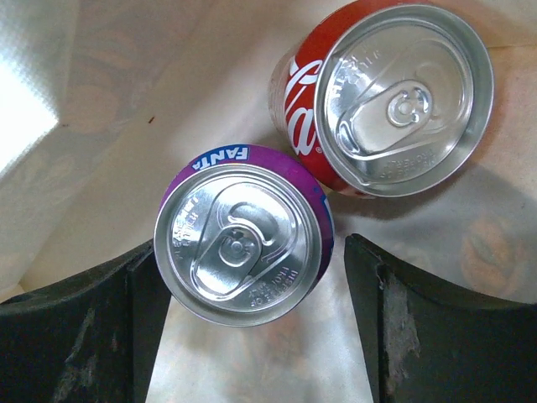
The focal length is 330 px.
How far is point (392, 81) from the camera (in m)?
0.091
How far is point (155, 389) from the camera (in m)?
0.180
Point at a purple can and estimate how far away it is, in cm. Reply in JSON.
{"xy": [245, 227], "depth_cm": 9.7}
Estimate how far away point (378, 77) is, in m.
0.091
